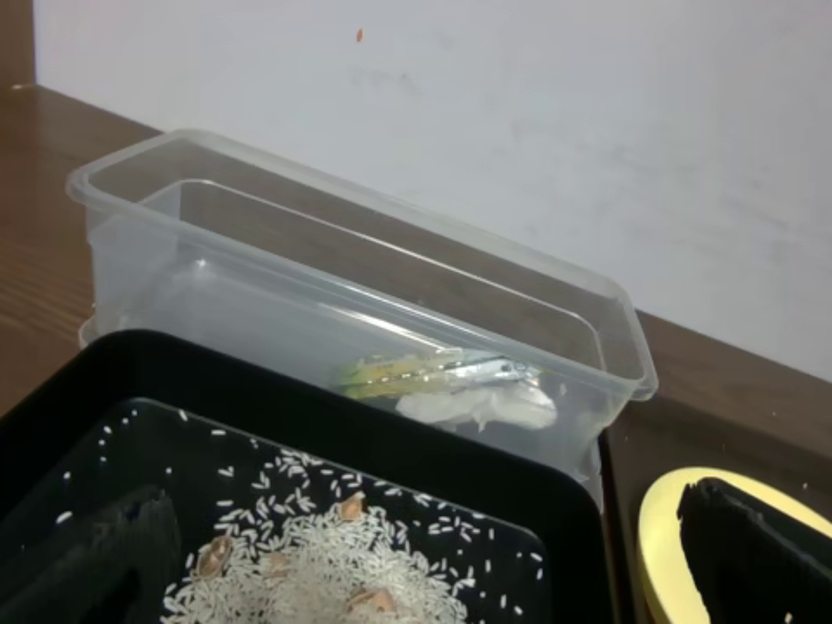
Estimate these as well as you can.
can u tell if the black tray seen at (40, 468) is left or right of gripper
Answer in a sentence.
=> In the photo, the black tray is found to the left of the gripper.
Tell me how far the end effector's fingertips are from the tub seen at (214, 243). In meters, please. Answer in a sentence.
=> The Euclidean distance from the gripper fingertips to the tub is 0.210 m.
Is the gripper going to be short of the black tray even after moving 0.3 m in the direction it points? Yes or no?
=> no
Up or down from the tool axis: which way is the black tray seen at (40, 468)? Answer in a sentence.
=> In the tool frame, the vertical direction toward the black tray seen at (40, 468) is down.
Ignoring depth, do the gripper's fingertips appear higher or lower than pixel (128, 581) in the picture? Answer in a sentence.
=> In the picture, the gripper's fingertips appear higher than pixel (128, 581).
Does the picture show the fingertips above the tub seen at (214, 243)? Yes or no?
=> No.
